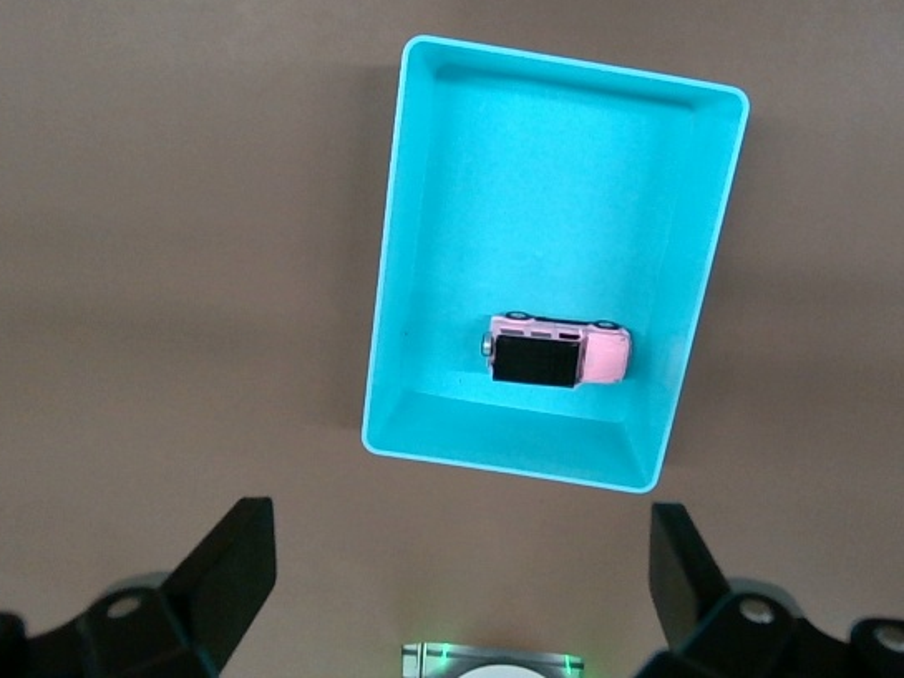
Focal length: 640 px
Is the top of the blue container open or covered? Open
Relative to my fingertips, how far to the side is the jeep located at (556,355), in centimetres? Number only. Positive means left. -5.2
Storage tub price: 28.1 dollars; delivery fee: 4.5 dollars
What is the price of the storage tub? 28.1 dollars
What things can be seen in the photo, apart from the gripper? A blue bin and a pink toy car
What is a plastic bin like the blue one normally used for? It is used for holding and storing small items.
